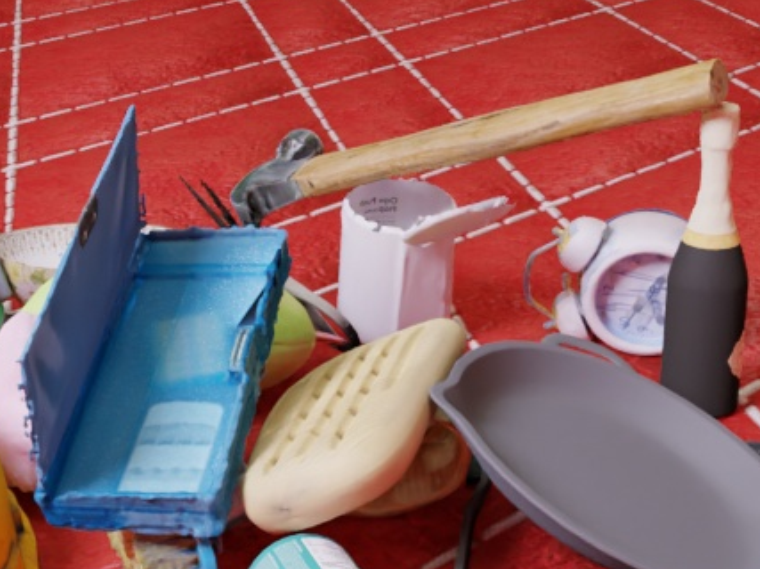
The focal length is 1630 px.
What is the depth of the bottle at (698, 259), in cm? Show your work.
Edges: (726, 102), (698, 407)
Physical size across the view ≈ 17.7 cm
Size in the image = √((726 - 698)² + (407 - 102)²) = 306 px
Distance = focal length · physical size / size in the image = 1630 · 17.7 / 306 = 94.3 cm
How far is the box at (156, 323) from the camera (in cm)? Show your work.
Edges: (134, 105), (41, 512)
Physical size across the view ≈ 21.0 cm
Size in the image = √((134 - 41)² + (512 - 105)²) = 417 px
Distance = focal length · physical size / size in the image = 1630 · 21.0 / 417 = 82.1 cm
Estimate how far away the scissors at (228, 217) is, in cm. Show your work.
Edges: (199, 182), (350, 348)
Physical size across the view ≈ 14.5 cm
Size in the image = √((350 - 199)² + (348 - 182)²) = 224 px
Distance = focal length · physical size / size in the image = 1630 · 14.5 / 224 = 105.5 cm
